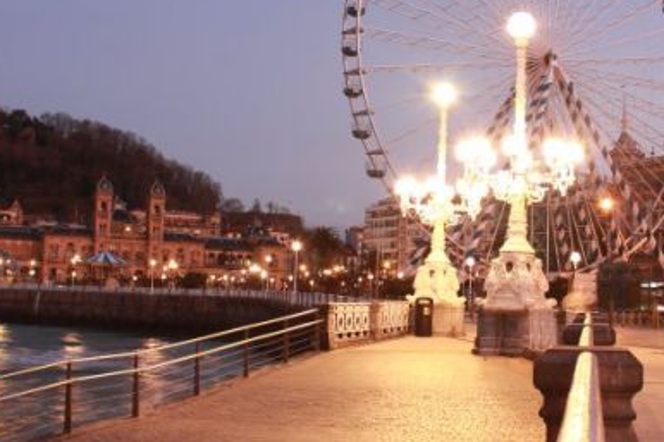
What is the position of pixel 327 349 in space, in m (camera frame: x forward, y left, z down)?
(28.36, 0.10, 3.24)

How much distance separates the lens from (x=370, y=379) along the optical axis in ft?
67.0

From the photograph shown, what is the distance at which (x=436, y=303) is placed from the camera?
3742 centimetres

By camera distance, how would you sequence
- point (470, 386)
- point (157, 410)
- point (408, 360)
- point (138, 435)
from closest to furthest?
point (138, 435), point (157, 410), point (470, 386), point (408, 360)

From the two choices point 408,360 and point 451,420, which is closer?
point 451,420

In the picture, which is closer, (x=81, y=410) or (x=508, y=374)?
(x=508, y=374)

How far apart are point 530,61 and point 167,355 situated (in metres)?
30.8

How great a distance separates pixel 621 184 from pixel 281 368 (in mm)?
27509

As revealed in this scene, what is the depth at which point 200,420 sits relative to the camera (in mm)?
14712

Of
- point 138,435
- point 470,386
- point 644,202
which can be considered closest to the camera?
point 138,435

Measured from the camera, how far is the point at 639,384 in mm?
5873

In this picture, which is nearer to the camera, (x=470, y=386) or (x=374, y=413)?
(x=374, y=413)

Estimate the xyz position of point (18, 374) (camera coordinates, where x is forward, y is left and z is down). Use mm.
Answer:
(14271, 3908, 1907)

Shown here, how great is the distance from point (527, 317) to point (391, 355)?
3.58m

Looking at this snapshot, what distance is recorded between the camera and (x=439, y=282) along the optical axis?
39.3m

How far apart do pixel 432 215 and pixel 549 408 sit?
35.1m

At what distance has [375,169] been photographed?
43.1 metres

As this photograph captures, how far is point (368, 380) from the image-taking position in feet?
65.9

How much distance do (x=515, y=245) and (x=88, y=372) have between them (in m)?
23.8

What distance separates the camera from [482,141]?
1419 inches

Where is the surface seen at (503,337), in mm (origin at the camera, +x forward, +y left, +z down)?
(27499, -4206, 2874)

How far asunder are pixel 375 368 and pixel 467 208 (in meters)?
20.0

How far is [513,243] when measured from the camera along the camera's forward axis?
2928 cm
